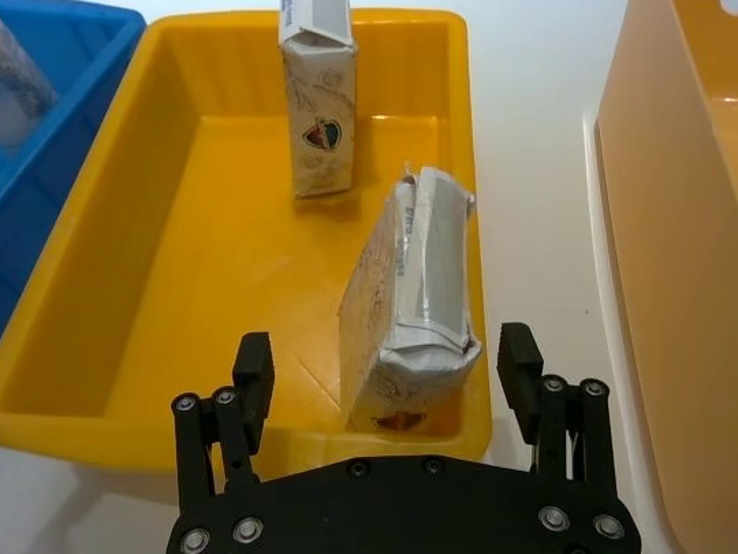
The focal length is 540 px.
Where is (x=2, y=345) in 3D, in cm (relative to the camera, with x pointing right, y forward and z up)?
(-14.2, 20.6, -2.7)

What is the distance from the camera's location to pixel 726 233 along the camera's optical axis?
17.3cm

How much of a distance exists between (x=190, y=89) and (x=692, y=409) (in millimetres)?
322

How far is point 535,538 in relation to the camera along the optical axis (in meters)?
0.103

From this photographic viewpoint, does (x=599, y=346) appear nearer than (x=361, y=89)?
Yes

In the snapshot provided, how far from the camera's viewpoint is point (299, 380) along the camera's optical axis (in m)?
0.267

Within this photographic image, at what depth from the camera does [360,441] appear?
0.177 metres

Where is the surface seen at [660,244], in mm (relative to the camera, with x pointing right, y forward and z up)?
(125, 229, 14)

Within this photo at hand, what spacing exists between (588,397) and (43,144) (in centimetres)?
26.5

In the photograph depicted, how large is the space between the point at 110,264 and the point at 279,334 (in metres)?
0.090

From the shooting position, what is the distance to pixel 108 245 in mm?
260

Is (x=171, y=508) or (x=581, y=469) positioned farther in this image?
(x=171, y=508)

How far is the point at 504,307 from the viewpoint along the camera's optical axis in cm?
28.7

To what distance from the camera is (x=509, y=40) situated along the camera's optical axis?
0.392 m

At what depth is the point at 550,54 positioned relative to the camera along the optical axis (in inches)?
15.12

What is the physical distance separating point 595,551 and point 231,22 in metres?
0.310

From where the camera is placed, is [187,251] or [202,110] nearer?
[187,251]

